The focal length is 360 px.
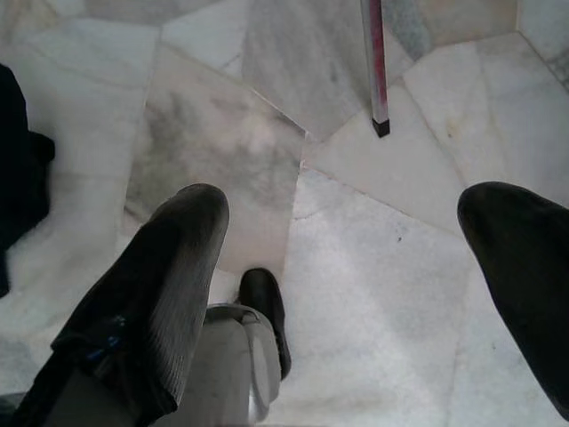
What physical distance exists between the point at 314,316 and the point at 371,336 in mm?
101

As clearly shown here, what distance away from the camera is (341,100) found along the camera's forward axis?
636 mm

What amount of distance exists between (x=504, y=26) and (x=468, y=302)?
49.5cm

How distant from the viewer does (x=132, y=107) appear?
0.639 m

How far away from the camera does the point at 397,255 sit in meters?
0.616

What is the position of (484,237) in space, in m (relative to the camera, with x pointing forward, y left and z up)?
(0.088, -0.049, -0.007)

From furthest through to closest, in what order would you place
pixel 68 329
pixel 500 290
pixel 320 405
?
pixel 320 405 → pixel 500 290 → pixel 68 329

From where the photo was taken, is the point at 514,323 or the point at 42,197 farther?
the point at 42,197

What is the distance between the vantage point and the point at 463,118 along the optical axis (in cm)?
63.5

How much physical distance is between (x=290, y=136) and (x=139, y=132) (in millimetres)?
264

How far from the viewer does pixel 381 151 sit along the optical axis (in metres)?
0.629

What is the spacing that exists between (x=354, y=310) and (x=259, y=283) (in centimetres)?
16.7

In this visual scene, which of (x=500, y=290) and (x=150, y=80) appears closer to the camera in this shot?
(x=500, y=290)

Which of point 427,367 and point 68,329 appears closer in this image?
point 68,329

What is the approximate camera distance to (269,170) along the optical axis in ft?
2.052

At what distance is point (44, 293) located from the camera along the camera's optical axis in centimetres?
61.5

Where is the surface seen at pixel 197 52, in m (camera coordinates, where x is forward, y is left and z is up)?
(0.646, 0.151, 0.281)

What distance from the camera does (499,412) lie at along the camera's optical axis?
602 mm

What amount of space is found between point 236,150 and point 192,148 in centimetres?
7.6

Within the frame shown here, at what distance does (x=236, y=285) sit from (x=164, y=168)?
236mm

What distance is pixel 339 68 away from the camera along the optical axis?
64.1cm

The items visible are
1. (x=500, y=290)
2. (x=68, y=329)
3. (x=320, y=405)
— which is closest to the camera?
(x=68, y=329)

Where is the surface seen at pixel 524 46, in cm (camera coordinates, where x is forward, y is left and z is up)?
(64.9, -43.3, 29.3)
